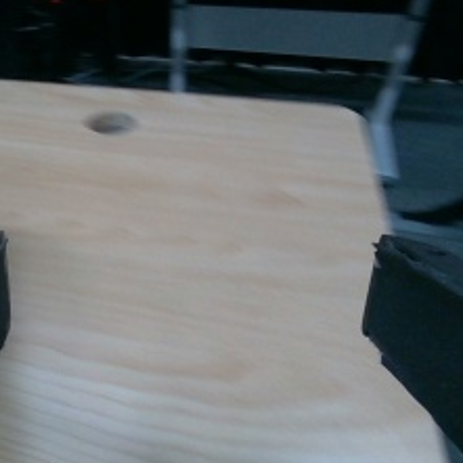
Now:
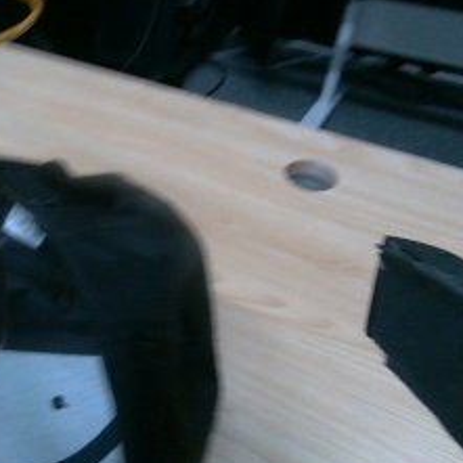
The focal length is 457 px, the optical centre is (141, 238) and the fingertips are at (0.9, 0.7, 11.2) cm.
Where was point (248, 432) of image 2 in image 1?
[47, 334]
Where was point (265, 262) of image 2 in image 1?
[65, 196]
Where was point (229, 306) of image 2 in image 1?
[29, 236]
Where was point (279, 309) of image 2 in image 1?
[79, 229]
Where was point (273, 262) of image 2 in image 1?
[73, 194]
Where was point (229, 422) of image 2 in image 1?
[29, 328]
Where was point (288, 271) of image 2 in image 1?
[87, 198]
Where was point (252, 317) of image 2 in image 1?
[53, 240]
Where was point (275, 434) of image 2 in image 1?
[74, 328]
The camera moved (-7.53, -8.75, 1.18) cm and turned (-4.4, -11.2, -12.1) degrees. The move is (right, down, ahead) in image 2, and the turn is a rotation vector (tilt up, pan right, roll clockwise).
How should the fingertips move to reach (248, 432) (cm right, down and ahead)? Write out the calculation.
Same point in image 1: (47, 334)
Lens distortion: small
With the camera's turn undone = (47, 334) rotated by (4.4, 11.2, 12.1) degrees = (124, 284)
Shift in y = 284 − 432 = -148 px
Pixels from centre = 284 − 238 = 46 px
Depth = (focal length × move down − pixels from centre × move ahead) / shift = (457 × (-8.75) − 46 × 1.18) / (-148) = (-3998.75 − 54.28) / (-148) = -4053.03 / (-148) = 27.4 cm
Right of the camera = (x − centre x) × depth / focal length = (248 − 141) × 27.4 / 457 = 6.4 cm
Down from the camera = (y − centre y) × depth / focal length = (432 − 238) × 27.4 / 457 = 11.6 cm
From the fingertips = (right, down, depth) − fingertips = (6.4, 11.6, 27.4) − (0.9, 0.7, 11.2) = (5.5, 10.9, 16.2) cm
If I closed now, would that point be between the fingertips? no
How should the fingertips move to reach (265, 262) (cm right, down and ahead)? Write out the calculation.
Same point in image 1: (65, 196)
Lens distortion: small
With the camera's turn undone = (65, 196) rotated by (4.4, 11.2, 12.1) degrees = (168, 155)
Shift in y = 155 − 262 = -107 px
Pixels from centre = 155 − 238 = -83 px
Depth = (focal length × move down − pixels from centre × move ahead) / shift = (457 × (-8.75) − (-83) × 1.18) / (-107) = (-3998.75 − (-97.94)) / (-107) = -3900.81 / (-107) = 36.5 cm
Right of the camera = (x − centre x) × depth / focal length = (265 − 141) × 36.5 / 457 = 9.9 cm
Down from the camera = (y − centre y) × depth / focal length = (262 − 238) × 36.5 / 457 = 1.9 cm
From the fingertips = (right, down, depth) − fingertips = (9.9, 1.9, 36.5) − (0.9, 0.7, 11.2) = (9.0, 1.2, 25.3) cm
If I closed now, would that point be between the fingertips? no
